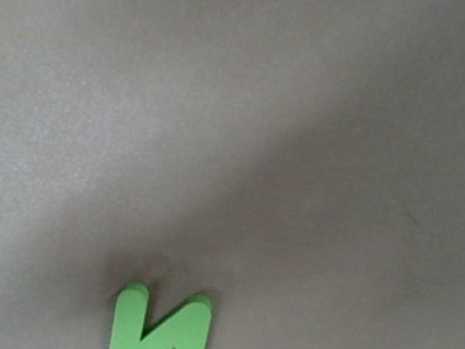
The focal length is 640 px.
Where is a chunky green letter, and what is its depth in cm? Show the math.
Location: (181, 331)
Opposite edges: (111, 331), (205, 347)
Apparent size = √((205 - 111)² + (347 - 331)²) = 95 px
Actual size ≈ 3.0 cm
Distance = focal length × actual size / apparent size = 640 × 3.0 / 95 = 20.2 cm
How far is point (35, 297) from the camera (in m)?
0.208
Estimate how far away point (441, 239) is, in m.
0.196
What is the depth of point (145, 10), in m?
0.191
